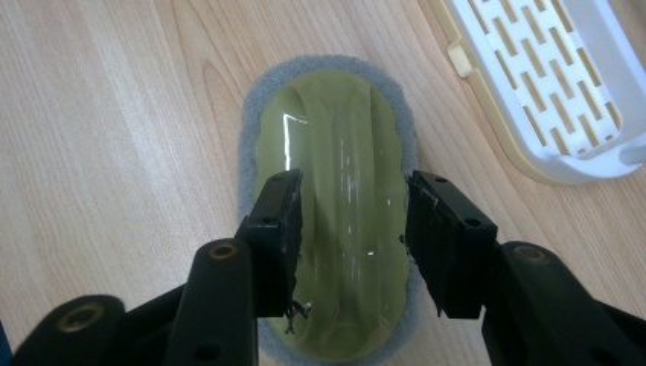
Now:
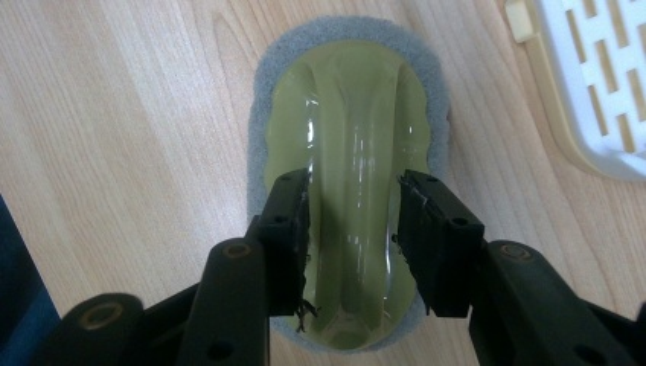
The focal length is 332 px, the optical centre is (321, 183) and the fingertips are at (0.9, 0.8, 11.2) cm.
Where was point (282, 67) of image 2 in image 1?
[268, 97]
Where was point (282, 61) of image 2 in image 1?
[267, 92]
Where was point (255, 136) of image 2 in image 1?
[244, 158]
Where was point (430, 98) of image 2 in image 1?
[398, 118]
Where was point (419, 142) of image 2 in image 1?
[393, 152]
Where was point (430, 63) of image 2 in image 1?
[394, 90]
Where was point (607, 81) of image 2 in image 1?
[536, 102]
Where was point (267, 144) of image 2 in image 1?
[256, 164]
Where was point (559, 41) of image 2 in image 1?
[494, 73]
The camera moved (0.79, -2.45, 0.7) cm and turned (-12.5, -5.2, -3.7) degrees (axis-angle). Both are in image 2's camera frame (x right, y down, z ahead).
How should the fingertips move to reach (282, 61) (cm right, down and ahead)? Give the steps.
Same point in image 1: (267, 92)
Lens distortion: small
With the camera's turn undone = (267, 92) rotated by (12.5, 5.2, 3.7) degrees = (303, 7)
Shift in y = 7 − 61 = -54 px
Pixels from centre = 7 − 183 = -176 px
Depth = (focal length × move down − pixels from centre × move ahead) / shift = (332 × (-2.45) − (-176) × 0.7) / (-54) = (-813.4 − (-123.2)) / (-54) = -690.2 / (-54) = 12.8 cm
Right of the camera = (x − centre x) × depth / focal length = (282 − 321) × 12.8 / 332 = -1.5 cm
Down from the camera = (y − centre y) × depth / focal length = (61 − 183) × 12.8 / 332 = -4.7 cm
Offset = (right, down, depth) − fingertips = (-1.5, -4.7, 12.8) − (0.9, 0.8, 11.2) = (-2.4, -5.5, 1.6) cm
Would closing now pinch that exact spot? no
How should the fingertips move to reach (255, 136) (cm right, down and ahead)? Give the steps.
Same point in image 1: (244, 158)
Lens distortion: small
With the camera's turn undone = (244, 158) rotated by (12.5, 5.2, 3.7) degrees = (277, 80)
Shift in y = 80 − 136 = -56 px
Pixels from centre = 80 − 183 = -103 px
Depth = (focal length × move down − pixels from centre × move ahead) / shift = (332 × (-2.45) − (-103) × 0.7) / (-56) = (-813.4 − (-72.1)) / (-56) = -741.3 / (-56) = 13.2 cm
Right of the camera = (x − centre x) × depth / focal length = (255 − 321) × 13.2 / 332 = -2.6 cm
Down from the camera = (y − centre y) × depth / focal length = (136 − 183) × 13.2 / 332 = -1.9 cm
Offset = (right, down, depth) − fingertips = (-2.6, -1.9, 13.2) − (0.9, 0.8, 11.2) = (-3.5, -2.7, 2.0) cm
Would closing now pinch that exact spot? no
